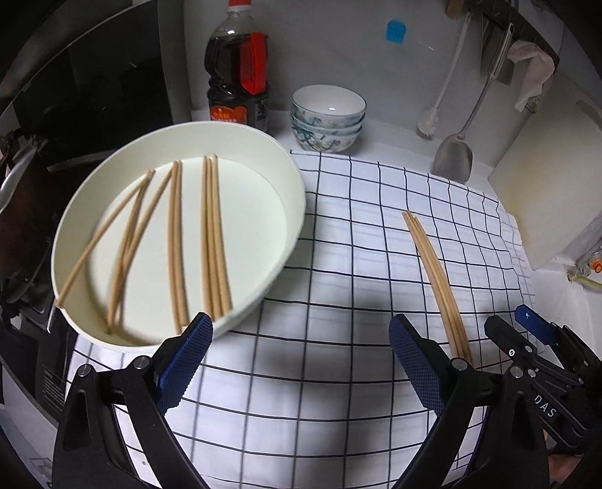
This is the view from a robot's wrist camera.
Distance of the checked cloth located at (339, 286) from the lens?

~24.6cm

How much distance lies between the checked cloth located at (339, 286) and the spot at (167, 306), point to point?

~17.8cm

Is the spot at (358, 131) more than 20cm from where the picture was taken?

yes

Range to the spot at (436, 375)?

~6.2cm

